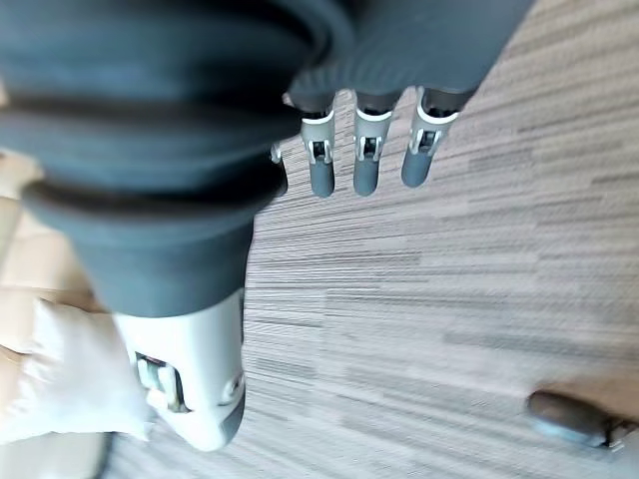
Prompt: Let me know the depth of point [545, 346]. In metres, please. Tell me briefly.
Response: Roughly 0.530 m.

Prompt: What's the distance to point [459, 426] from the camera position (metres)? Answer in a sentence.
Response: The camera is 0.574 m from point [459, 426].

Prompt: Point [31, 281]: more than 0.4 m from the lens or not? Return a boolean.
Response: True

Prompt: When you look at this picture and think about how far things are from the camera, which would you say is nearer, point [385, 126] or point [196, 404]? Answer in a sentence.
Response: Point [196, 404] is closer.

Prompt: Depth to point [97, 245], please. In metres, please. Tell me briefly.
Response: Around 0.051 m.

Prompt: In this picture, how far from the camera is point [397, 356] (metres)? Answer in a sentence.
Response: Its depth is about 0.659 m.

